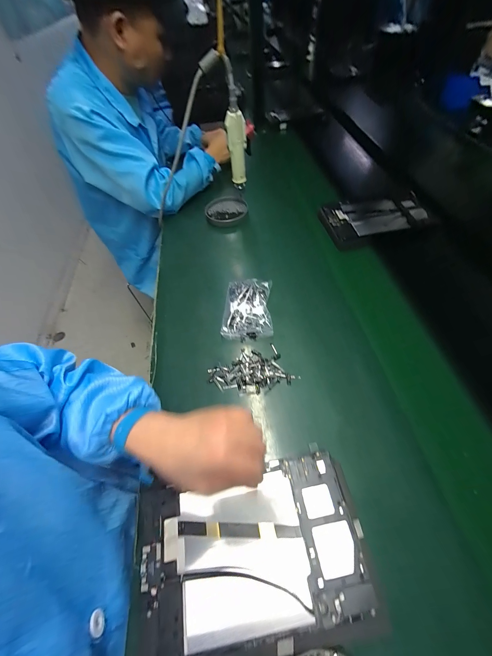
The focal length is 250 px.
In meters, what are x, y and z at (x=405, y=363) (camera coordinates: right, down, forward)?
(0.515, 0.113, 0.808)

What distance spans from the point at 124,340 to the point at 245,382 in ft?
4.526

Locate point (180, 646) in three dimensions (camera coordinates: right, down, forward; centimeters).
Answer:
(-6.4, 31.1, 24.4)

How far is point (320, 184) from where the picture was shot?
120.1 centimetres

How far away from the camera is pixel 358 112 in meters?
1.125

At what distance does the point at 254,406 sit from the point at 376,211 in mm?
587

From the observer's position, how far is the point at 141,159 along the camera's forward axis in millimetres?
615

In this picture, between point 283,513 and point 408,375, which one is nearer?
point 283,513

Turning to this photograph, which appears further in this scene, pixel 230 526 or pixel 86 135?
pixel 86 135

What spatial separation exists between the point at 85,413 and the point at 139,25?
762 millimetres

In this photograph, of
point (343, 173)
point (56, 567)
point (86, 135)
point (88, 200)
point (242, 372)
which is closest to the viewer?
point (56, 567)

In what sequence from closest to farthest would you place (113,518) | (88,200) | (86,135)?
1. (113,518)
2. (86,135)
3. (88,200)

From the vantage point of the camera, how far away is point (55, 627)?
19.2cm

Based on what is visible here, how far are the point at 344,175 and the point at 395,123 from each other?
248 mm

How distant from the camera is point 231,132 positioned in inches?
21.91

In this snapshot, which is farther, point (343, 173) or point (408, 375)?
point (343, 173)

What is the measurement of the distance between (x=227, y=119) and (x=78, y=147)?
0.366 metres

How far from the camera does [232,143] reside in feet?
1.883

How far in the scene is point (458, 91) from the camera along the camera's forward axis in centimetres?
93.0

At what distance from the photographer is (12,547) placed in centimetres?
20.3

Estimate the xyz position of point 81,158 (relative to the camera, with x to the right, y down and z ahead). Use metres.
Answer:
(-0.416, -0.429, 0.632)

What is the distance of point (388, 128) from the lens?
1064mm

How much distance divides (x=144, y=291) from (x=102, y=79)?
59.6cm
